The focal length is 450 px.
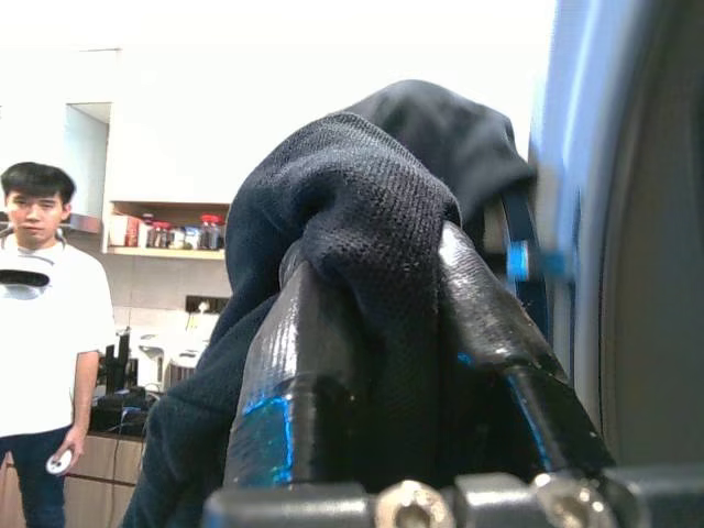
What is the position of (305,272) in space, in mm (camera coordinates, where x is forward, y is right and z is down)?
(65, -7, 2)

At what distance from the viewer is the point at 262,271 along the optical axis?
0.365 ft

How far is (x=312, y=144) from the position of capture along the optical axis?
0.095 meters

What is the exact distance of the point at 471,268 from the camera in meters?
0.065

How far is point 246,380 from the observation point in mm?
59

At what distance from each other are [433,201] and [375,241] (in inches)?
0.57

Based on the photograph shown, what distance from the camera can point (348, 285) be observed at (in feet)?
0.202

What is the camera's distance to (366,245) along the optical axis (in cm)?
6.0

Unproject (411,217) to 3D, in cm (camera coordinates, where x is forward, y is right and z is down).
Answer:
(6.4, 0.9, -0.6)

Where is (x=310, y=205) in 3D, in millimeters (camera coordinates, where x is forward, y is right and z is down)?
(73, -7, -9)

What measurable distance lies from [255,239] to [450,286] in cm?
6.0

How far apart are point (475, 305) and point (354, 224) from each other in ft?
0.065

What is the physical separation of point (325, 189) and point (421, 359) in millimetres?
29

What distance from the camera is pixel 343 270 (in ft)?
0.197

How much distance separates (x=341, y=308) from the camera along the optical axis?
6.1cm

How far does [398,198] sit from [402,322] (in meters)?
0.018

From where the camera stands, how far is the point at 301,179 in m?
0.073
